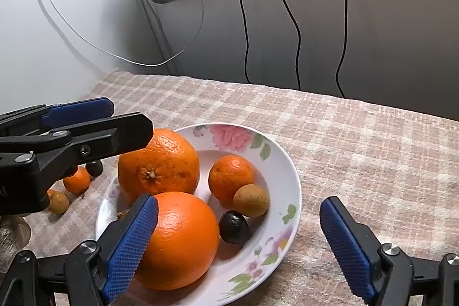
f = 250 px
[INFO] the brown round fruit at (252, 202) breadth: 2.7 cm
[INFO] Distance (the white plate at (238, 269), the dark fruit at (234, 227)): 3.1 cm
[INFO] camera range to the brown round fruit at (252, 202): 17.0 cm
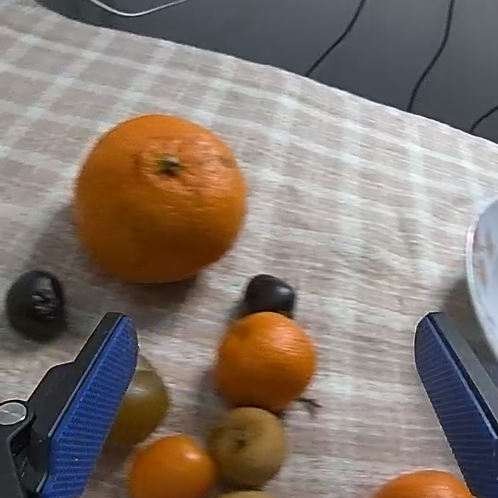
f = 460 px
[INFO] the large orange at (161, 194) breadth: 6.9 cm
[INFO] camera range to the large orange at (161, 194): 16.5 cm
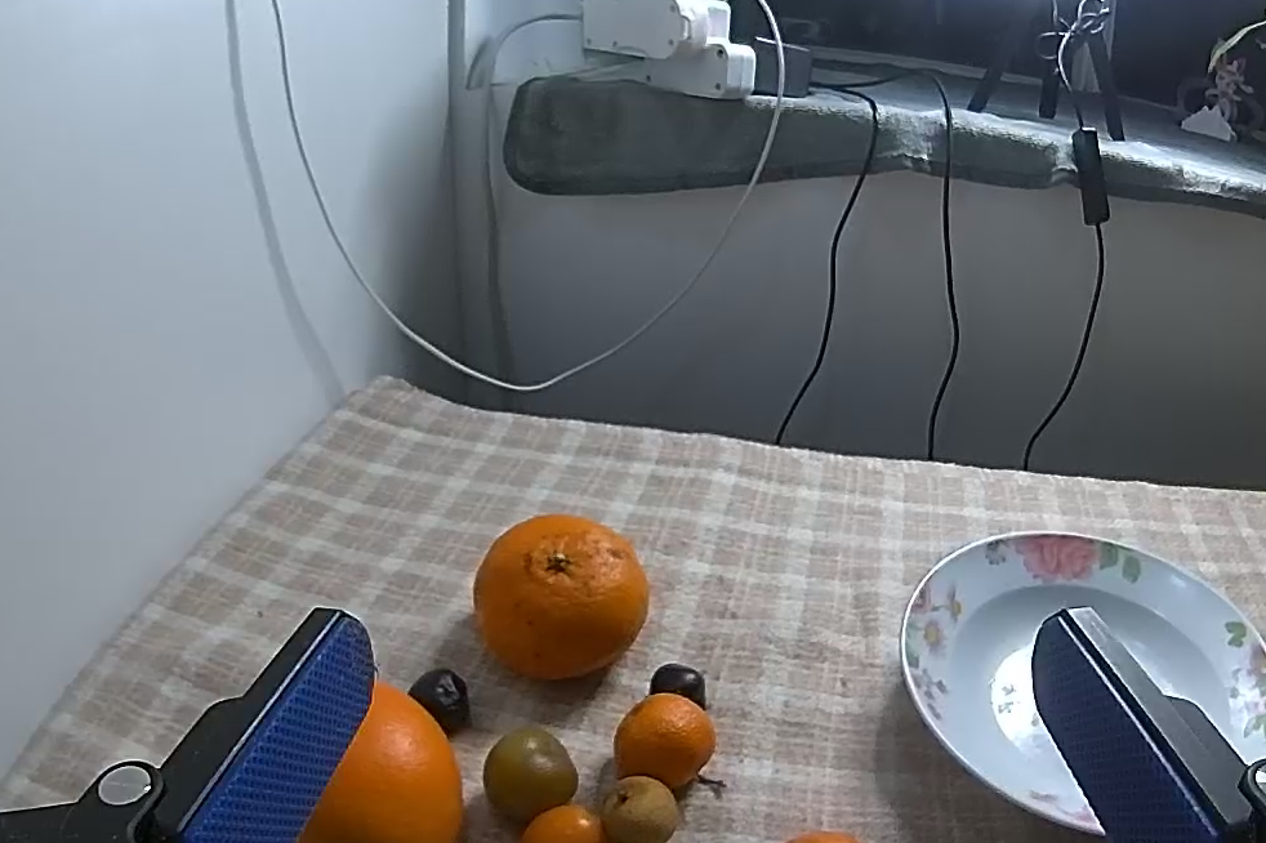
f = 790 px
[INFO] camera range to the floral-rimmed white plate: 33.2 cm
